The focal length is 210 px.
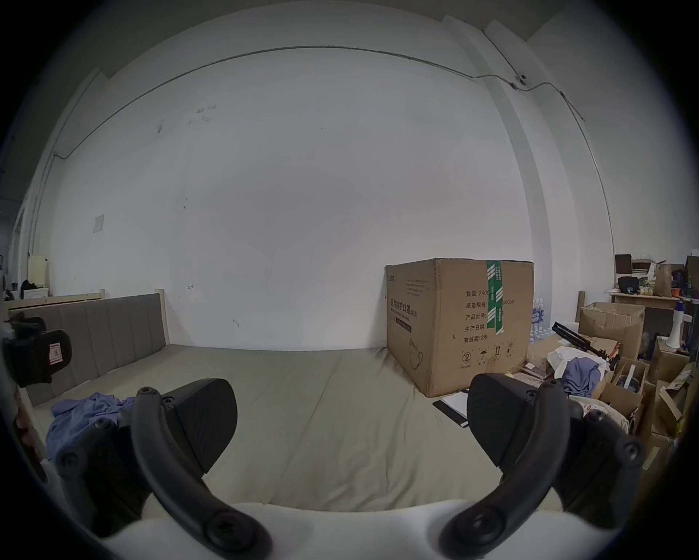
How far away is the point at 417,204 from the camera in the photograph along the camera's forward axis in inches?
49.36

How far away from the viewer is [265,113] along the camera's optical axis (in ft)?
3.675

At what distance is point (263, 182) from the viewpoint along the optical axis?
114.0cm

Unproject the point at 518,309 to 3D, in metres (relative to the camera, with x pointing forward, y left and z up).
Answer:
(0.662, -0.696, -0.120)

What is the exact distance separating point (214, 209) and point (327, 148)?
0.832 meters

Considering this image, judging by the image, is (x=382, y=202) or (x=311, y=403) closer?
(x=311, y=403)

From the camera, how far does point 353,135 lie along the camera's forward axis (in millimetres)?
1198

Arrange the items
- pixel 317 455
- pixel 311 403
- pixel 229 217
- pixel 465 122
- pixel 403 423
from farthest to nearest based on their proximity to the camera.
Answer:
1. pixel 465 122
2. pixel 229 217
3. pixel 311 403
4. pixel 403 423
5. pixel 317 455

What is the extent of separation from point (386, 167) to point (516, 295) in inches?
42.44

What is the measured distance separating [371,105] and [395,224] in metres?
0.981

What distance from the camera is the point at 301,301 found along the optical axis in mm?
1183

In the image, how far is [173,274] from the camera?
3.515 feet

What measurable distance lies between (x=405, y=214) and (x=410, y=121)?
31.82 inches

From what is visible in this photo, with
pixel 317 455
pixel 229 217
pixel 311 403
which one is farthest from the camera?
pixel 229 217

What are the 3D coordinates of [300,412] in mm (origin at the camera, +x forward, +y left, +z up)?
(563, 155, -420)

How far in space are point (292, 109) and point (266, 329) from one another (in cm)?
154.9

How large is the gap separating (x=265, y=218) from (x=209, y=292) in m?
0.588

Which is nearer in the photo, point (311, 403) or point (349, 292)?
point (311, 403)

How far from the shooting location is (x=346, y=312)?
1.215m

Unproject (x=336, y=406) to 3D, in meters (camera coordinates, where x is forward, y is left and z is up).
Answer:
(0.606, 0.041, -0.418)

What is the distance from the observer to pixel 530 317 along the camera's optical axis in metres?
0.670

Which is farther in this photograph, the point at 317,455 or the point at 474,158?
the point at 474,158

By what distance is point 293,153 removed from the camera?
115.8 cm
